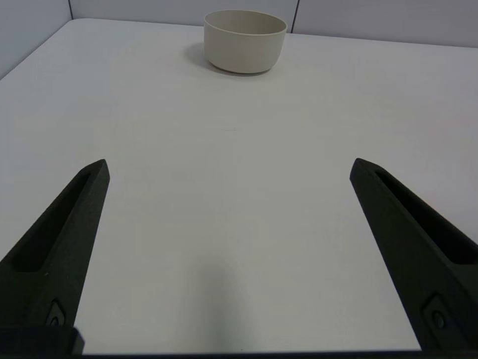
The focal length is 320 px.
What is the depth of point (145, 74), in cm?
41.7
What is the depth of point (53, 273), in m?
0.074
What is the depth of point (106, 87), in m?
0.384
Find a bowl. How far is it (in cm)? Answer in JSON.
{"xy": [245, 41], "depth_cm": 38.8}
